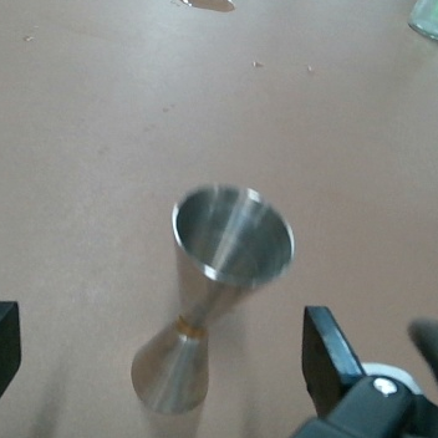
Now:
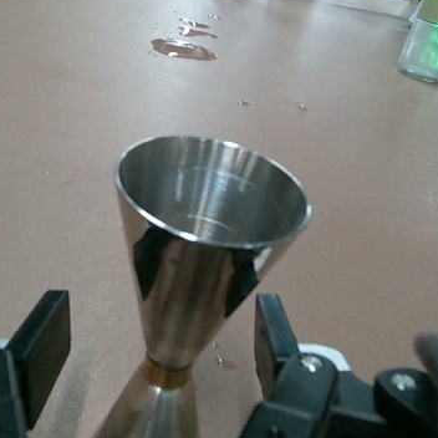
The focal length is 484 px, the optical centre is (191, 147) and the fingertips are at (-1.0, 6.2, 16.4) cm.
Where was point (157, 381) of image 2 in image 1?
[184, 332]
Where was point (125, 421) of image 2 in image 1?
[160, 352]
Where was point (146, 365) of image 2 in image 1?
[178, 322]
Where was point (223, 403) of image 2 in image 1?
[228, 352]
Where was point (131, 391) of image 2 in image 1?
[166, 333]
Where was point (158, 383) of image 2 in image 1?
[185, 334]
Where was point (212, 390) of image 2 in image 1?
[220, 344]
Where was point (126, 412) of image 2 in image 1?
[161, 346]
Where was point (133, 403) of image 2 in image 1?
[167, 341]
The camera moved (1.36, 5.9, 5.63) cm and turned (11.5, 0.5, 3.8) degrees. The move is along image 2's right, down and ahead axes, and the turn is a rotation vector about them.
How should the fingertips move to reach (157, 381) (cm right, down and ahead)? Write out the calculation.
In image 1: (184, 332)
Lens distortion: small
Without the rotation = (184, 332) rotated by (-11.5, -0.5, -3.8) degrees = (196, 455)
Shift in y = 455 - 381 = 74 px
Pixels from centre = 455 - 147 = 308 px
Depth = (focal length * move down - pixels from centre * move ahead) / shift = (484 * 5.9 - 308 * 5.63) / 74 = (2855.6 - 1734.04) / 74 = 1121.56 / 74 = 15.2 cm
Right of the camera = (x - centre x) * depth / focal length = (157 - 191) * 15.2 / 484 = -1.1 cm
Down from the camera = (y - centre y) * depth / focal length = (381 - 147) * 15.2 / 484 = 7.3 cm
Offset = (right, down, depth) - fingertips = (-1.1, 7.3, 15.2) - (-1.0, 6.2, 16.4) = (-0.1, 1.1, -1.2) cm
Between the fingers? maybe
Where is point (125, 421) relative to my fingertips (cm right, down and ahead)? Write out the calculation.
In image 1: (160, 352)
Lens distortion: small
Without the rotation = (160, 352) rotated by (-11.5, -0.5, -3.8) degrees = (171, 481)
Shift in y = 481 - 421 = 60 px
Pixels from centre = 481 - 147 = 334 px
Depth = (focal length * move down - pixels from centre * move ahead) / shift = (484 * 5.9 - 334 * 5.63) / 60 = (2855.6 - 1880.42) / 60 = 975.18 / 60 = 16.3 cm
Right of the camera = (x - centre x) * depth / focal length = (125 - 191) * 16.3 / 484 = -2.2 cm
Down from the camera = (y - centre y) * depth / focal length = (421 - 147) * 16.3 / 484 = 9.2 cm
Offset = (right, down, depth) - fingertips = (-2.2, 9.2, 16.3) - (-1.0, 6.2, 16.4) = (-1.2, 3.0, -0.1) cm
Between the fingers? no
